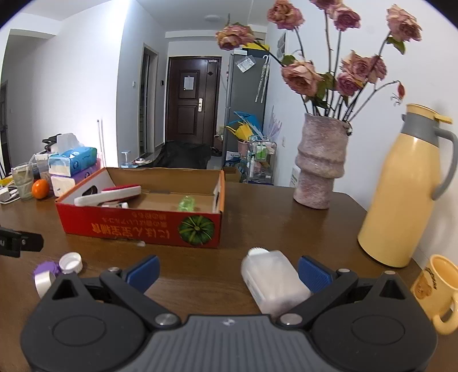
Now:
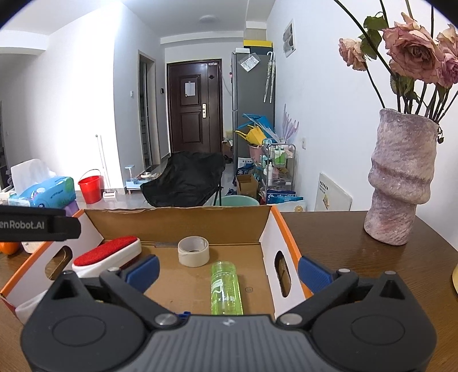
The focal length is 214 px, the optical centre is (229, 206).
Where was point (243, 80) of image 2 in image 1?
[238, 80]
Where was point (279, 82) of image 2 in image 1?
[270, 84]
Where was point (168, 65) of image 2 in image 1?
[170, 58]
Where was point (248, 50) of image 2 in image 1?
[245, 52]
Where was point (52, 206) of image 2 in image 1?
[82, 165]
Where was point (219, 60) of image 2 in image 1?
[219, 58]
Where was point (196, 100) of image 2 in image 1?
[193, 95]
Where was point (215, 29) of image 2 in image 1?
[218, 28]
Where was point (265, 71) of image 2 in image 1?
[259, 73]
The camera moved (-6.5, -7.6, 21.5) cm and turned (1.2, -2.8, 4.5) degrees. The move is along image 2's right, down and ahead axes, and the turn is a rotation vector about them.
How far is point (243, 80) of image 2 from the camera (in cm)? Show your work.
Same point in image 1: (238, 80)
Lens distortion: too large to triangulate
Depth ≈ 241.6 cm
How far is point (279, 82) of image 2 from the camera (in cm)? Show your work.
Same point in image 1: (270, 84)
Lens distortion: too large to triangulate
Depth ≈ 219.1 cm
